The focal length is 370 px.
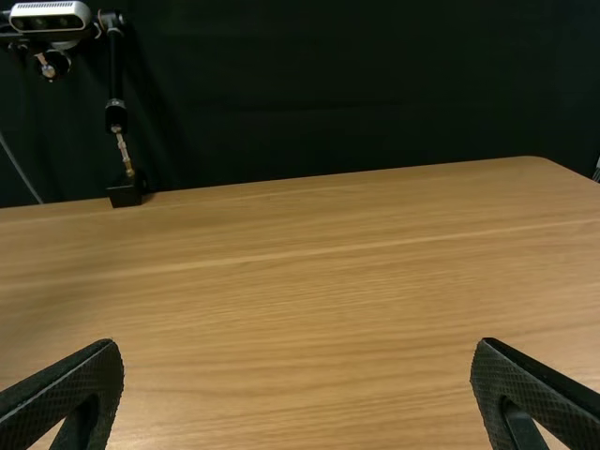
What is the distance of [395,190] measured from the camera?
21.67 inches

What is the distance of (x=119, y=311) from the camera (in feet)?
1.172

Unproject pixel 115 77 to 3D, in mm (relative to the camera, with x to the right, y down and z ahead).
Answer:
(-290, -243, 587)

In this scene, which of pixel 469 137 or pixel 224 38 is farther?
pixel 469 137

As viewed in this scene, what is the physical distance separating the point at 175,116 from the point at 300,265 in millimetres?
427

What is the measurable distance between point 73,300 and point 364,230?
33.7 cm

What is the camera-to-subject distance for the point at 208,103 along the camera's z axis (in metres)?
0.661

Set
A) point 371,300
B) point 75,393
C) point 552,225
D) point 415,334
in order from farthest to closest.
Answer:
point 552,225 > point 371,300 > point 415,334 > point 75,393

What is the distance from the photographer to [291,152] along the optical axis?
2.321 feet

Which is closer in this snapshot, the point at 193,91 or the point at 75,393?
the point at 75,393

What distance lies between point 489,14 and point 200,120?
53.3 centimetres

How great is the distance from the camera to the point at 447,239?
1.393ft

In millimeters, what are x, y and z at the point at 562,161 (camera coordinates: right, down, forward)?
(546, -133, 733)

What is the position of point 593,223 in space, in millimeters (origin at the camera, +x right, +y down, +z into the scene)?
(359, -4, 431)

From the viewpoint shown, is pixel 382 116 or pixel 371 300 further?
pixel 382 116

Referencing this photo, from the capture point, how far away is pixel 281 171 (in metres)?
0.725

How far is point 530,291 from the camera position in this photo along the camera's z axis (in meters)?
0.337

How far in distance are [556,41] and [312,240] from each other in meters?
0.583

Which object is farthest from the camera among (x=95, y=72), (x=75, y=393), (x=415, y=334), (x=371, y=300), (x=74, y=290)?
(x=95, y=72)

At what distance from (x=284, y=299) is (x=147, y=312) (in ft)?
0.439

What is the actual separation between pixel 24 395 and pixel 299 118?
2.161 ft

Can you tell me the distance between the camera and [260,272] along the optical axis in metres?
0.396

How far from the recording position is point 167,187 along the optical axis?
0.731m
